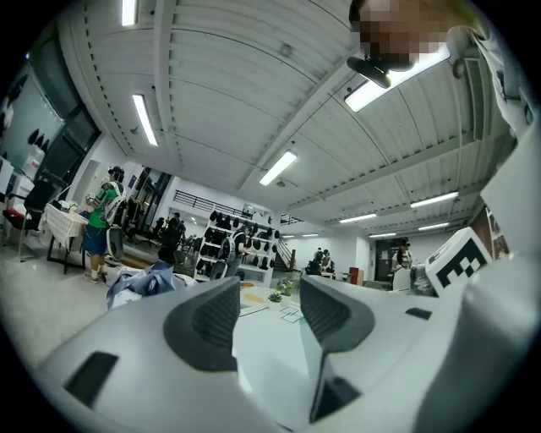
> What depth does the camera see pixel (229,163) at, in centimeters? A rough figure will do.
Looks like 277 cm.
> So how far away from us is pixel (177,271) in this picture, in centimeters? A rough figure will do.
Maybe 231 cm.
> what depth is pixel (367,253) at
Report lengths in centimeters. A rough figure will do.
About 435 cm.
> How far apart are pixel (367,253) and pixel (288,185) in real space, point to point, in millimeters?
It's about 4278 mm.
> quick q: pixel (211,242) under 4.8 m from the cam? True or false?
True.
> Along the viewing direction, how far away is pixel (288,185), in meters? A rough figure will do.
Roughly 3.27 m from the viewpoint.
